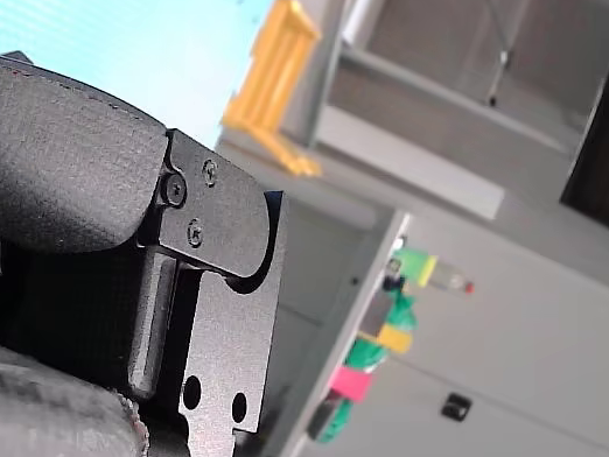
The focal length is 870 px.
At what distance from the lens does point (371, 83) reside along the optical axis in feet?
5.922

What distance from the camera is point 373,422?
170.4 centimetres

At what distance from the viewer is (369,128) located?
5.846ft

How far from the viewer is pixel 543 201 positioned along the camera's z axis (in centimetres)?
172.8

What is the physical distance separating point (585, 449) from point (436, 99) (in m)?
0.828

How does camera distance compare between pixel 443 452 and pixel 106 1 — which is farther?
pixel 443 452

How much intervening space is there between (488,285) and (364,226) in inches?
18.09

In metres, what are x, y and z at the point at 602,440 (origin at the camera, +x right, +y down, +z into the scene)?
(0.640, 0.459, 1.631)

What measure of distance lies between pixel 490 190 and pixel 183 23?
143.1 cm

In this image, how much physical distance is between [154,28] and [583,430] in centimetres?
152.7

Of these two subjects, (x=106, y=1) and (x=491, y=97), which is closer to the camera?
(x=106, y=1)

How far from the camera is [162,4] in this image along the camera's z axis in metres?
0.355

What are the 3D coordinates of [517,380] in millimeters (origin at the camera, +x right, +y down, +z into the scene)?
(435, 314, 1656)

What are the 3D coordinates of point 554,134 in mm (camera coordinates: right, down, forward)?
(543, -198, 1761)

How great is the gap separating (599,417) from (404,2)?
3.294 ft

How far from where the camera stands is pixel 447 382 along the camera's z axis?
1.680m

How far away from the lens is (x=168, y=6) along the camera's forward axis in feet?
1.184

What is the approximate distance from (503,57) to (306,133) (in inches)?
18.57

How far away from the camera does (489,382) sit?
1.666 meters

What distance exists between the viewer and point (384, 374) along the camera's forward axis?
5.579ft
